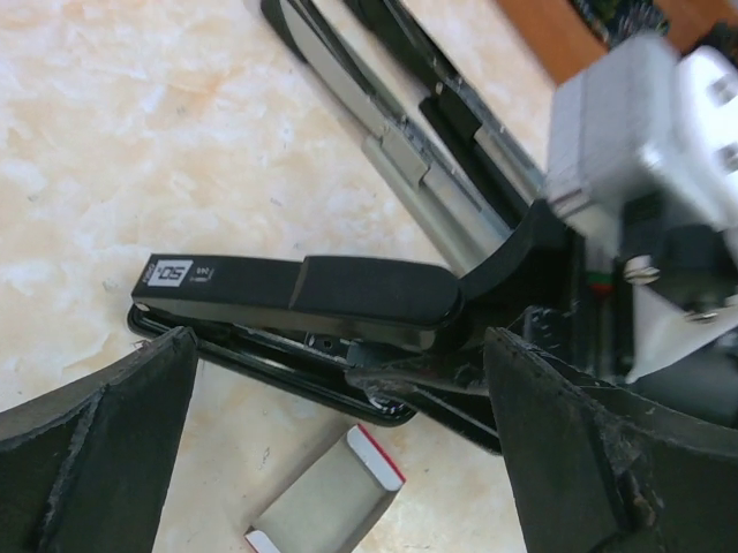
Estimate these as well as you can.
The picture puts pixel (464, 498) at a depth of 27cm.
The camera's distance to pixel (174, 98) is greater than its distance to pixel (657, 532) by 23cm.
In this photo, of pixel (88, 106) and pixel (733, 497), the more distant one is pixel (88, 106).
